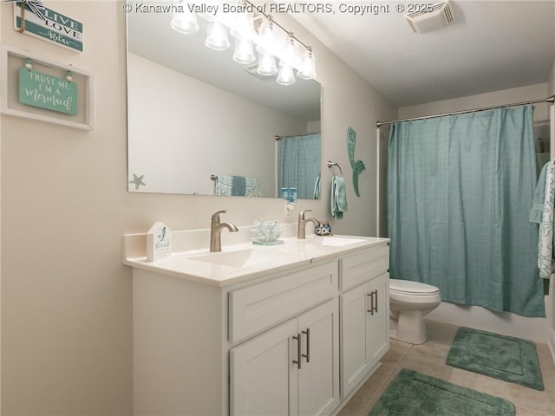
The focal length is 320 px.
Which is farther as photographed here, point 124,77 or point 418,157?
point 418,157

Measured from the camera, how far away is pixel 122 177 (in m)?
1.21

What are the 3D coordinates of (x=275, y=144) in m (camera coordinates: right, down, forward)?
(-0.01, -0.38, 1.93)

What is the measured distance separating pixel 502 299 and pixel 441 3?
90.0 inches

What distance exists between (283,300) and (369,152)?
231 centimetres

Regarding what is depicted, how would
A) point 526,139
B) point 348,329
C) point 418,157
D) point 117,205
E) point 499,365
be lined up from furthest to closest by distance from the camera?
point 418,157, point 526,139, point 499,365, point 348,329, point 117,205

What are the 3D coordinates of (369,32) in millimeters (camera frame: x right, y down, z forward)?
(630, -1197, 2176)

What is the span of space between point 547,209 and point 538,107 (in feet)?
4.74

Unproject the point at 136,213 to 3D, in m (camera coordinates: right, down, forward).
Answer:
(-0.55, 0.02, 1.25)

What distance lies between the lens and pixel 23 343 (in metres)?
0.98

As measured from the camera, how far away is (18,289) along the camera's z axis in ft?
3.19

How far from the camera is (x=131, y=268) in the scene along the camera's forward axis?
124 cm

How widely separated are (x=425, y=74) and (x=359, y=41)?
3.01 ft

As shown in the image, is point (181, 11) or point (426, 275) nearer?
point (181, 11)

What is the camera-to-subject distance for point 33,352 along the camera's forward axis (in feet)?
3.29

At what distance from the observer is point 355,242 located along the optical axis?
1965mm

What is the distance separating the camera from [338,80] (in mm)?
2553

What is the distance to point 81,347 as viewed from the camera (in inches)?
43.7

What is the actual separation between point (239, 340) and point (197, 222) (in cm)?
64

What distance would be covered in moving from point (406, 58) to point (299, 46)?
100 cm

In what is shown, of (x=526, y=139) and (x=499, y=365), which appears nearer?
(x=499, y=365)

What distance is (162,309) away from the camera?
1.12 meters

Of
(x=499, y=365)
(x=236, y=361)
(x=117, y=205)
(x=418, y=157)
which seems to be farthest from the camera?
(x=418, y=157)
